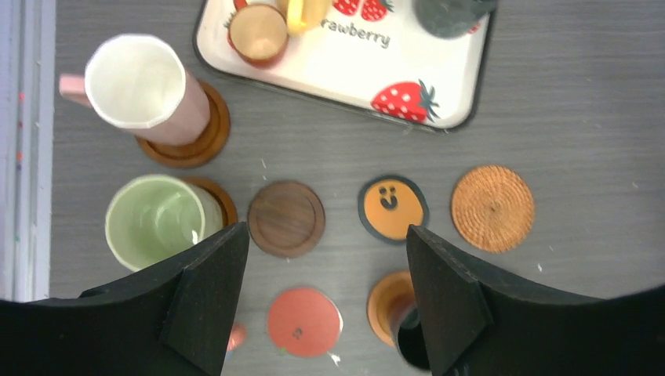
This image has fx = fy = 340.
Operator: How wide is the brown coaster @ (x=492, y=207) where the fingers would close on it (centimetres)? Roughly is fine.
Robot: Maybe 11 cm.
Operator: Nearer to camera: the orange-brown cup @ (x=257, y=27), or the brown coaster @ (x=492, y=207)?
Robot: The orange-brown cup is nearer.
Operator: If I'm looking through this camera, how far away is the white strawberry tray @ (x=368, y=62) (centimetres)? Roughly is fine.
Robot: Close to 42 cm.
